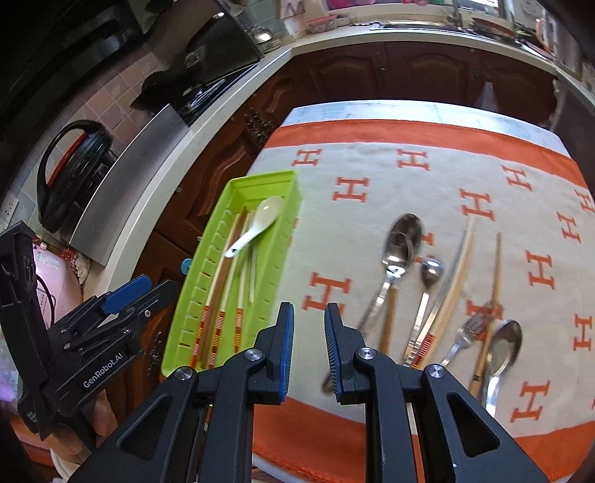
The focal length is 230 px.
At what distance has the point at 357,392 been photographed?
6.7 cm

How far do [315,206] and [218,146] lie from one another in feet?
1.09

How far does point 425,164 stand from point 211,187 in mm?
445

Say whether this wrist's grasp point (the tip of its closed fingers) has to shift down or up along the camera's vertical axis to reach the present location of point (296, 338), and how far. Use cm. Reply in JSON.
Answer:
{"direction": "down", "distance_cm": 5.4}

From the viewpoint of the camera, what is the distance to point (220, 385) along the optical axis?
0.200 feet

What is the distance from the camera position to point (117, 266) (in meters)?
0.28

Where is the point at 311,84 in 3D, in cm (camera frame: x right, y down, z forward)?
(1.7, -71.4, 75.9)

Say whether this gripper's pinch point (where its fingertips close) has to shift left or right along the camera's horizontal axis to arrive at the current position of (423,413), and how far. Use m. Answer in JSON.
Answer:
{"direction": "right", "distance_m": 0.040}

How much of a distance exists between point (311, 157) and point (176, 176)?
25.7cm

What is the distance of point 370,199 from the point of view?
28.4 centimetres

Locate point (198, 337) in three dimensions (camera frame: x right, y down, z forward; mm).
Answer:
(-147, 111, 266)

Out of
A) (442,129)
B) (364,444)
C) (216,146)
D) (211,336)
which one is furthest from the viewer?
(216,146)

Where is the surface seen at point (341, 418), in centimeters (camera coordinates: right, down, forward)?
(3.3, 16.0, 18.0)

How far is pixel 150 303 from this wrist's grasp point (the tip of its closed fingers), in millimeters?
115

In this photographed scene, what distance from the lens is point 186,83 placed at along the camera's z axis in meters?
0.47

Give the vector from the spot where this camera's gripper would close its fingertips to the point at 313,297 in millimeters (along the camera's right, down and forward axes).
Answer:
(5, 11, 122)

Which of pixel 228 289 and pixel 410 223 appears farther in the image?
pixel 228 289

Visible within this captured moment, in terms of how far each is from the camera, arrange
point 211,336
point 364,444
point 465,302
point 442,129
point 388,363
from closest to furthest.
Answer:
1. point 388,363
2. point 364,444
3. point 465,302
4. point 211,336
5. point 442,129

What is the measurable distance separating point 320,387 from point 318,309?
8.5 cm

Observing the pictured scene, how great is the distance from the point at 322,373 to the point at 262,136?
62.4 centimetres

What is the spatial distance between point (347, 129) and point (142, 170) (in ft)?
1.33

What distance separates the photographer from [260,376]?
7.1cm

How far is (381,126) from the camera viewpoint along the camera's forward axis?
1.139 ft

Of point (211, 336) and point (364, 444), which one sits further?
point (211, 336)

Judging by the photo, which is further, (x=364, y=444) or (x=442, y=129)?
(x=442, y=129)

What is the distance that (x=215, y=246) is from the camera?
30.9 centimetres

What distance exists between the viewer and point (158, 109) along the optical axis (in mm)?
519
